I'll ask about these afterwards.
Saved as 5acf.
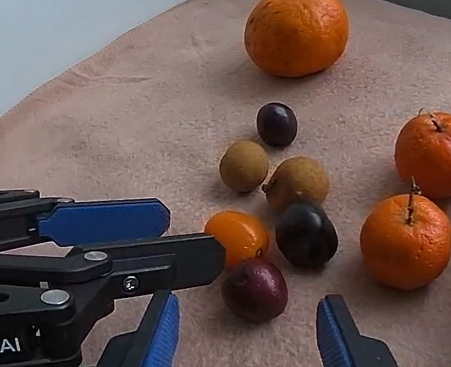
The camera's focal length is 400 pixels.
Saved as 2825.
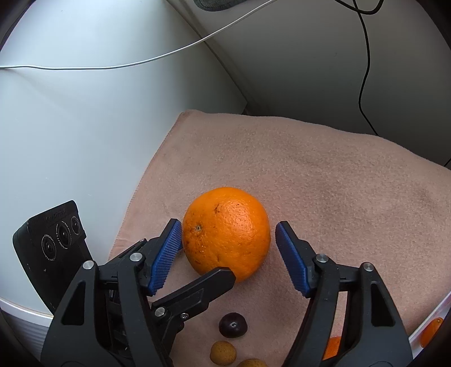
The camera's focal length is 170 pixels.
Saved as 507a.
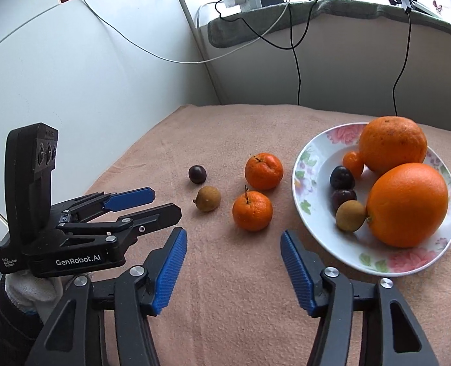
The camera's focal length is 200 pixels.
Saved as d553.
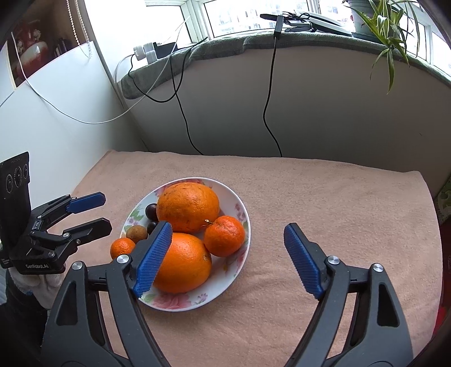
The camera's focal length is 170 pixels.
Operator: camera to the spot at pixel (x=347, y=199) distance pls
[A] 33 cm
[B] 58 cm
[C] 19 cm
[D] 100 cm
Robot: C
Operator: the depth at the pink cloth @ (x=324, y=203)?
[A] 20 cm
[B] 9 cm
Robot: A
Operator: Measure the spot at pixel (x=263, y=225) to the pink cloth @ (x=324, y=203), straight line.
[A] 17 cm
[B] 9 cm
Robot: B
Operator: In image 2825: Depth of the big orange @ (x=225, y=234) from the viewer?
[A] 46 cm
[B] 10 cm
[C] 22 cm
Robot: B
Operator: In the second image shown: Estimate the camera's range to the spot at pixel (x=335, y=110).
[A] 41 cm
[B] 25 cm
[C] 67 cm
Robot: B
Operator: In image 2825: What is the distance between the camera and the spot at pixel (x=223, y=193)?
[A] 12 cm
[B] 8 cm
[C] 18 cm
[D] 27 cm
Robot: A
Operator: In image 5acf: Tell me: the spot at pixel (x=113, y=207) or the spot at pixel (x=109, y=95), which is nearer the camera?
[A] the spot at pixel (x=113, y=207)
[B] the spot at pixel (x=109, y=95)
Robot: A
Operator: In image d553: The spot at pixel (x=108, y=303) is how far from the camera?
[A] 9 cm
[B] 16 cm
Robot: B
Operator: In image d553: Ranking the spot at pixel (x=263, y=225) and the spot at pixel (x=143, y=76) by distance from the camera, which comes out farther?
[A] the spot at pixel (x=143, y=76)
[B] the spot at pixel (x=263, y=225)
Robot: A
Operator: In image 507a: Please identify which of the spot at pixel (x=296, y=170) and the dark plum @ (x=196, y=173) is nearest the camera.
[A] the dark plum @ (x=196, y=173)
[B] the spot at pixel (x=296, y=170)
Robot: B
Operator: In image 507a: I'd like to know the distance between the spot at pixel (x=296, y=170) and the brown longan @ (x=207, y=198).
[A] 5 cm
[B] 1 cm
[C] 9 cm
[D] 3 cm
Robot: C
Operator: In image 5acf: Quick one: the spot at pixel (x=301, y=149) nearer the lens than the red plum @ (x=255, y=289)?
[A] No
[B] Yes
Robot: A
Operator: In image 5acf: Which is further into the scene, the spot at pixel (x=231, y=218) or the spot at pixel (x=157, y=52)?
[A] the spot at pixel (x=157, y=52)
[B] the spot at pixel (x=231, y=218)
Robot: A
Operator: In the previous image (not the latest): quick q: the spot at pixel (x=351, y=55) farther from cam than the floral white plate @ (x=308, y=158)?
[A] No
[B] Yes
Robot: B
